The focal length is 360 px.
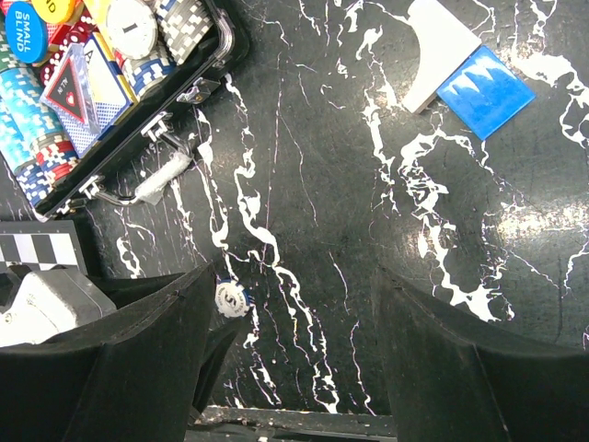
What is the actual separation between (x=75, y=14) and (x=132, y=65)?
99 millimetres

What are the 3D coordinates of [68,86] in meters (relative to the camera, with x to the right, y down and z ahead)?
(-0.191, -0.117, 0.301)

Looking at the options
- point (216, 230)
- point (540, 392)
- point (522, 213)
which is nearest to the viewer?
point (540, 392)

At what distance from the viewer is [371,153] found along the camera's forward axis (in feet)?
0.833

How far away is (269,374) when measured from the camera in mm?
344

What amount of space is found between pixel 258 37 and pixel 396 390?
0.830ft

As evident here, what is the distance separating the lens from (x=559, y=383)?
0.155 ft

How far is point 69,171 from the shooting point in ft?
1.086

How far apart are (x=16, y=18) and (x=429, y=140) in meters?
0.370

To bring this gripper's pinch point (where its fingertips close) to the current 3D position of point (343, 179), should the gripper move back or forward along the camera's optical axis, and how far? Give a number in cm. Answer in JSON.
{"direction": "forward", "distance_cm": 11.8}

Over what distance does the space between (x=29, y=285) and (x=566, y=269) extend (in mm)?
295

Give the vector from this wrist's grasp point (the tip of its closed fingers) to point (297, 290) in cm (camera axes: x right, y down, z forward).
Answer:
(0.4, 3.6, 15.8)

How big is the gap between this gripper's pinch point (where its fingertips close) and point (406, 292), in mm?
54

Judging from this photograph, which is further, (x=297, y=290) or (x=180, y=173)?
(x=180, y=173)

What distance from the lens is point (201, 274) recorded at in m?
0.127

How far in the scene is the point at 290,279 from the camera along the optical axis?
0.308m

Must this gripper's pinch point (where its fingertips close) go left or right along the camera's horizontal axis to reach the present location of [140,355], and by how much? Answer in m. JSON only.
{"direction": "left", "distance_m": 0.032}

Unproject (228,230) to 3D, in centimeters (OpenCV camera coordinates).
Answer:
(-5.9, 0.5, 32.2)

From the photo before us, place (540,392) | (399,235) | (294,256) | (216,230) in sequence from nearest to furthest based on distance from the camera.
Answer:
(540,392), (399,235), (294,256), (216,230)

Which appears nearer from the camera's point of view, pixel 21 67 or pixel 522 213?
pixel 522 213

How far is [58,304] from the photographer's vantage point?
15.8 cm

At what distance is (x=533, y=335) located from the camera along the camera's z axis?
23.9 cm

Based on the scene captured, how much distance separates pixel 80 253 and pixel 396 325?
1.239ft

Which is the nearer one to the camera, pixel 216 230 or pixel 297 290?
pixel 297 290

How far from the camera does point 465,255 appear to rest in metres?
0.244

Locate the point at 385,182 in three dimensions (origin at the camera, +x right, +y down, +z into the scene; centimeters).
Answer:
(6.4, -3.0, 25.5)

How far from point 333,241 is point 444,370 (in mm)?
207
